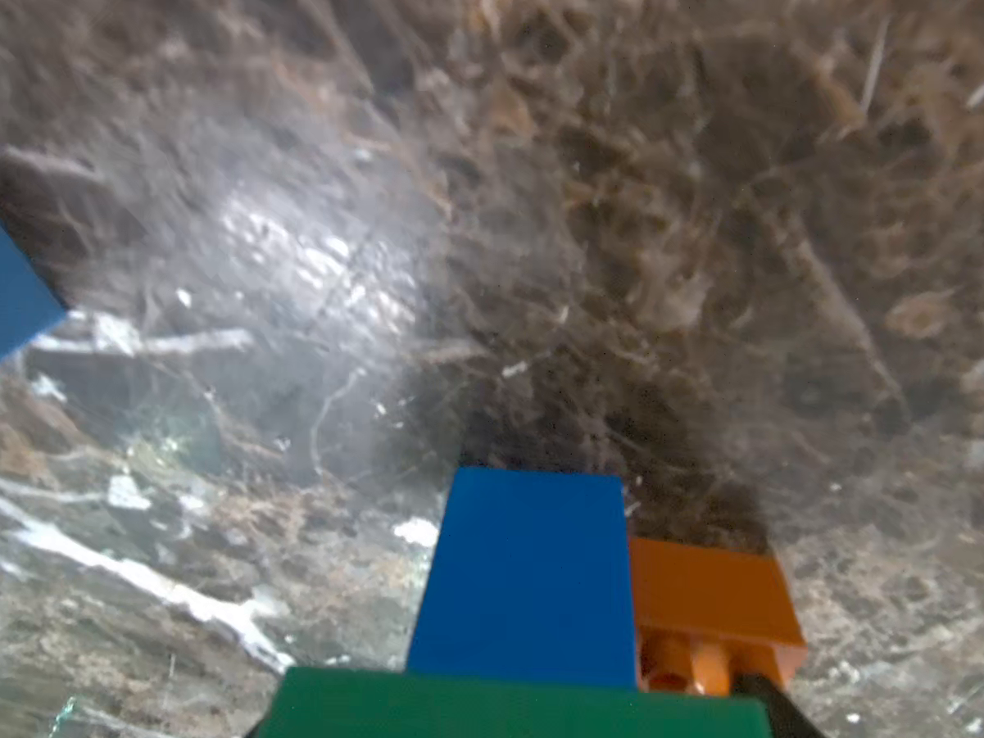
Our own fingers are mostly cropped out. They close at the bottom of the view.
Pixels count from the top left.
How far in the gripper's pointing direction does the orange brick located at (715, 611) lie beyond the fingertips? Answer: 11 millimetres.
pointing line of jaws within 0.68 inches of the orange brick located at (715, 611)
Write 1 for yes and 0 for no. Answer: 0
